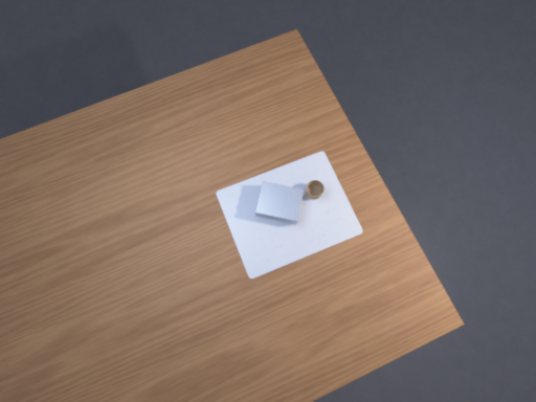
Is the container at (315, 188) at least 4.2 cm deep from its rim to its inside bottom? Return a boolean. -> false
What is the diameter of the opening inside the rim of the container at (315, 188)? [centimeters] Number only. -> 4.5
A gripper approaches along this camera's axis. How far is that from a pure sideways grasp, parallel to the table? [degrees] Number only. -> 73
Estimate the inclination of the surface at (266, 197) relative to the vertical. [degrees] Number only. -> 90
